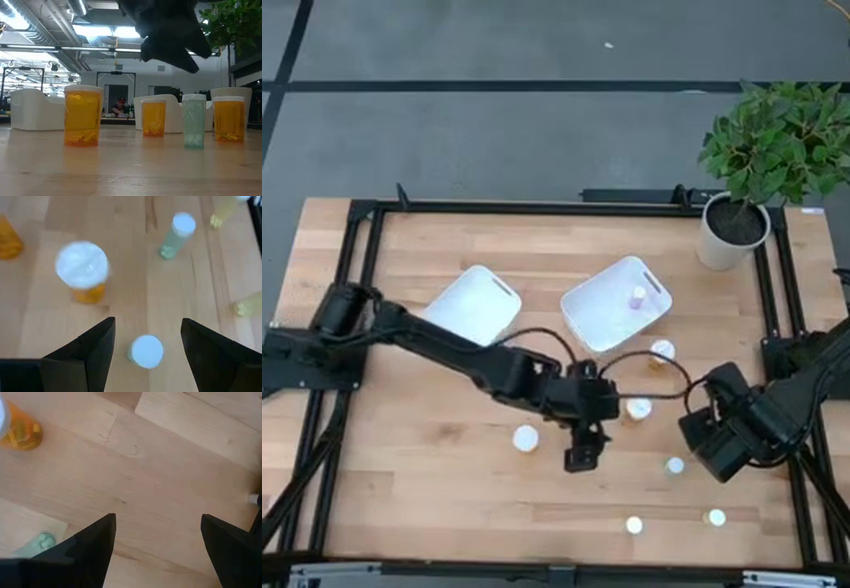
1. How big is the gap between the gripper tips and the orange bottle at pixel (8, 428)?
Looks like 12.6 cm.
